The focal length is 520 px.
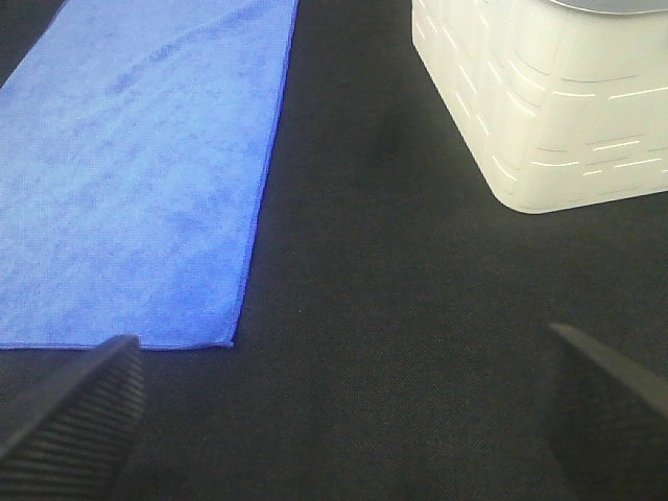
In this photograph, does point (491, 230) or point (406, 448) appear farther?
point (491, 230)

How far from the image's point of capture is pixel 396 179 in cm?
49.8

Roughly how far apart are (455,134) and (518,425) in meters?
0.292

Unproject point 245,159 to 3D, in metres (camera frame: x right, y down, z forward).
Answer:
(-0.088, -0.073, 0.518)

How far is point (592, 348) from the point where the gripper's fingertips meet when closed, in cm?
5.4

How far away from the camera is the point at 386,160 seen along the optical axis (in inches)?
20.24

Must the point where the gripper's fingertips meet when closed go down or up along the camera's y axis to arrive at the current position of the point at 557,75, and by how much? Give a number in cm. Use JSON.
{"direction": "up", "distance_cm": 13.1}

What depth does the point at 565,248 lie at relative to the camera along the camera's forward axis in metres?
0.441

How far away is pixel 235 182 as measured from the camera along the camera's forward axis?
1.634 feet

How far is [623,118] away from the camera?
37.0 cm

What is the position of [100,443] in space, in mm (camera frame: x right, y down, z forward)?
(-44, 40, 99)

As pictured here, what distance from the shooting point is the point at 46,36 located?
0.655 meters

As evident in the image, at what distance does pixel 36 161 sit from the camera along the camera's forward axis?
0.519 metres

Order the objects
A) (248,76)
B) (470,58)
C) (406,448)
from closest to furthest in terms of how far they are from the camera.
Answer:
1. (406,448)
2. (470,58)
3. (248,76)

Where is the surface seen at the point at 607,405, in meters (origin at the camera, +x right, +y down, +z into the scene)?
(0.048, 0.031, 0.093)

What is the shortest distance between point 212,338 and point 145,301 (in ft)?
0.221

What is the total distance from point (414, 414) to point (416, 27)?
431 mm

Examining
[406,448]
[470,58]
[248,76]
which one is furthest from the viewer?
[248,76]

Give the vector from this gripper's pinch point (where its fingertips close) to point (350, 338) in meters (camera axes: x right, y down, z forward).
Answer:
(0.012, 0.049, 0.276)

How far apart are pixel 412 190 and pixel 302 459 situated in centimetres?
25.5

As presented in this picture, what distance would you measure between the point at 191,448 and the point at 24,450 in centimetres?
30.0

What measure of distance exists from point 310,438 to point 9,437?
0.298 meters

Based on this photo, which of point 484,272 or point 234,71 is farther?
point 234,71

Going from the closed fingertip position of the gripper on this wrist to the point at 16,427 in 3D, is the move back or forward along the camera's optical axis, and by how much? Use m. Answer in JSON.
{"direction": "back", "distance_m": 0.041}

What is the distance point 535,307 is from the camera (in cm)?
40.8

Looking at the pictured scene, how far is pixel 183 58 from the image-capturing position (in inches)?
24.47

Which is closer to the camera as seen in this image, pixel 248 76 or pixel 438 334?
pixel 438 334
